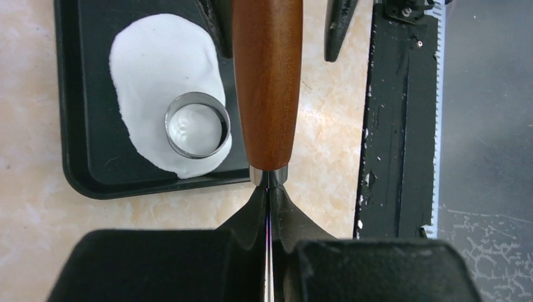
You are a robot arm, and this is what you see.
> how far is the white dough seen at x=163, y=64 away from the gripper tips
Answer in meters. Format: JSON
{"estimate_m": 0.242}
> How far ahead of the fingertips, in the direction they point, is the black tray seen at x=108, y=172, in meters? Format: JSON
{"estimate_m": 0.091}
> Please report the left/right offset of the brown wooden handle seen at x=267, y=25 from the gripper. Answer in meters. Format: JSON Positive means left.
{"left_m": 0.001}
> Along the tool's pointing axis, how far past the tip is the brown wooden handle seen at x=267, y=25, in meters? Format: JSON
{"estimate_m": 0.008}
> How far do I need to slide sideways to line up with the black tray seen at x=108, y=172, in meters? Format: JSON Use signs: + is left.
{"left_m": 0.179}
